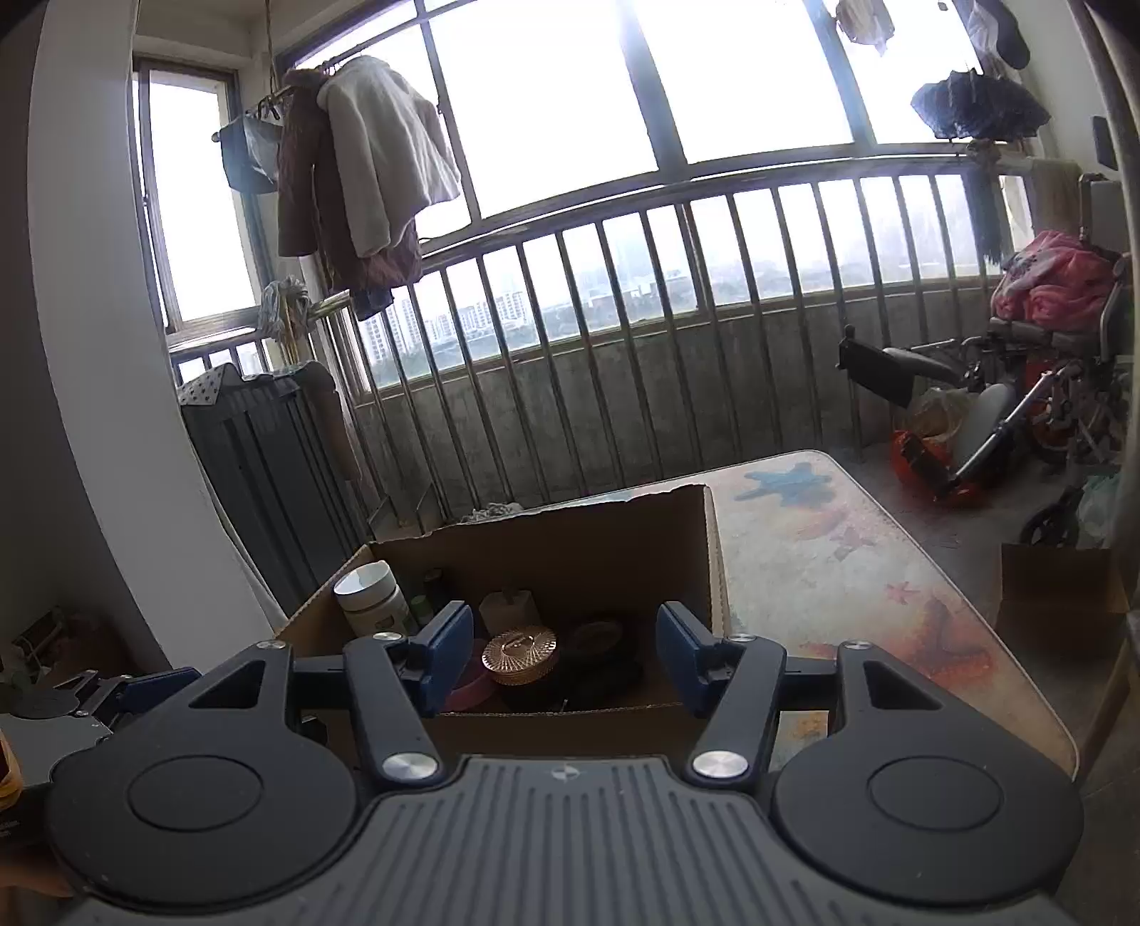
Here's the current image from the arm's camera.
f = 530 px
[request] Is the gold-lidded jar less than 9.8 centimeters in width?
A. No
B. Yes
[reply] B. Yes
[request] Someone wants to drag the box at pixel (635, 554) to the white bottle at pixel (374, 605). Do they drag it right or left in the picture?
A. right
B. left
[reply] B. left
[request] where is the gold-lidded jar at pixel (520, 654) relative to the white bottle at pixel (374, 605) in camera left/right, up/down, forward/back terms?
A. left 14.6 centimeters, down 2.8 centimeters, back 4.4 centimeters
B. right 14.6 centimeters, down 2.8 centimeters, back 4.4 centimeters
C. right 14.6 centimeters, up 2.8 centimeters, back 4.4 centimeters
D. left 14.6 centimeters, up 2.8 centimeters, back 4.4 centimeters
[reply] B. right 14.6 centimeters, down 2.8 centimeters, back 4.4 centimeters
